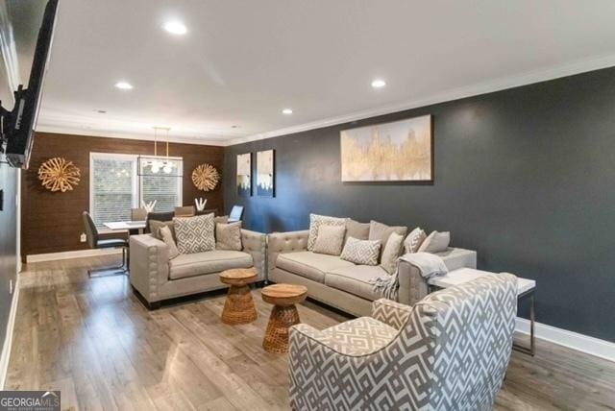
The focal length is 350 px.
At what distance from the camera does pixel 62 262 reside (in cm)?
605

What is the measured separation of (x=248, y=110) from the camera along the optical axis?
4.87 meters

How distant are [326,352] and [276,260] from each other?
9.56 ft

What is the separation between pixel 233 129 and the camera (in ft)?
21.1

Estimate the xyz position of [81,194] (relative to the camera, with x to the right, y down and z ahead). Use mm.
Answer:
(-4217, -206, 6512)

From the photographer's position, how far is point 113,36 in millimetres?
2492

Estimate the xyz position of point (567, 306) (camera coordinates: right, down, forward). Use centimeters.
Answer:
(229, 89, 308)

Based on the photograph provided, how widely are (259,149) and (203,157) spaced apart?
1.72m

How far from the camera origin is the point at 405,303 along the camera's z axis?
9.80 ft

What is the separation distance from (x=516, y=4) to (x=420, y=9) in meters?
0.54

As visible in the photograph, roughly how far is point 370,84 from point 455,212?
1678 millimetres

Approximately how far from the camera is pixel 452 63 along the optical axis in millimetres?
2998

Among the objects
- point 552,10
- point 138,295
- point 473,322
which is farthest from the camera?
point 138,295

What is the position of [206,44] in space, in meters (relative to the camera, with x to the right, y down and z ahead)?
(-0.76, -1.21, 2.62)

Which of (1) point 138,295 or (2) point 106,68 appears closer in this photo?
(2) point 106,68

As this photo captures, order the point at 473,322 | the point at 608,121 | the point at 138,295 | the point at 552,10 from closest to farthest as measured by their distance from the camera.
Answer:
the point at 473,322 → the point at 552,10 → the point at 608,121 → the point at 138,295

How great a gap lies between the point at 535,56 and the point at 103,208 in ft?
23.6

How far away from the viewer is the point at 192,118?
5465 mm

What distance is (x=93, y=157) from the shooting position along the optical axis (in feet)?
21.8

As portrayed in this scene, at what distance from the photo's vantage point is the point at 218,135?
289 inches

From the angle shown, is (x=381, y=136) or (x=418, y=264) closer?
(x=418, y=264)

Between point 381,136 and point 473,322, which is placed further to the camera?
point 381,136

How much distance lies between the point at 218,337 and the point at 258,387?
898 mm
